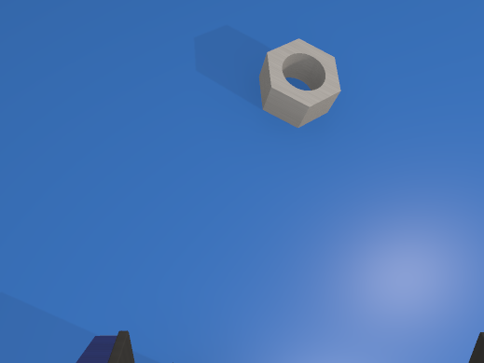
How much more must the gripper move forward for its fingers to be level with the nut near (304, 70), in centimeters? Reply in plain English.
For the fingertips to be even with the nut near (304, 70), the arm must advance 19.8 cm.
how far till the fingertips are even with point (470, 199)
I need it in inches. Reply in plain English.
Moving straight along its axis, the tool tip reaches the level of point (470, 199) after 6.4 in.
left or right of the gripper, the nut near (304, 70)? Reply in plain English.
Relative to the end effector, the nut near (304, 70) falls on the right.
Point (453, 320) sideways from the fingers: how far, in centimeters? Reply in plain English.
Centering the tool tip on point (453, 320) calls for a sideways translation of 9.3 cm to the right.
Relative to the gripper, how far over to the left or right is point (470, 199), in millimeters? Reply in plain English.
The off-center distance of point (470, 199) from the gripper centerline is 115 mm to the right.
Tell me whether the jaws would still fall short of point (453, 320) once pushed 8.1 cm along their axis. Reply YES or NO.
YES
